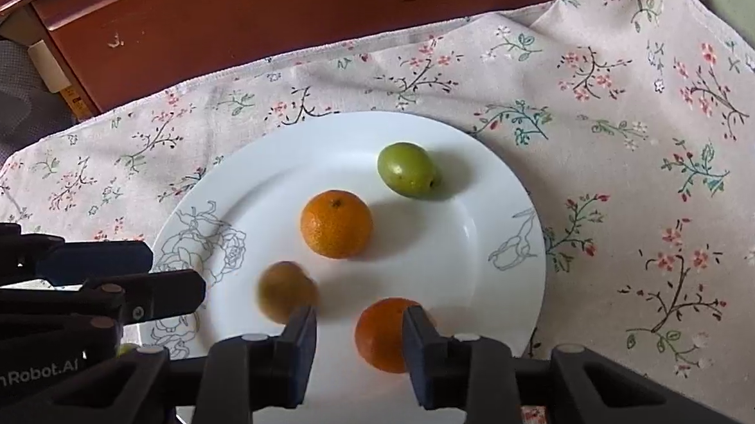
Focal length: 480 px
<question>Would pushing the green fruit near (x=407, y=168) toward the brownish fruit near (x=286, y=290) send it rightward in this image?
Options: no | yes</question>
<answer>no</answer>
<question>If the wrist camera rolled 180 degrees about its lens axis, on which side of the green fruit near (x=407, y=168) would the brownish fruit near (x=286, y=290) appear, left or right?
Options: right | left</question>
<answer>right</answer>
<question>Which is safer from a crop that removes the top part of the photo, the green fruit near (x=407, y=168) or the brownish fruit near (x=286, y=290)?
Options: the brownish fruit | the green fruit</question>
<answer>the brownish fruit</answer>
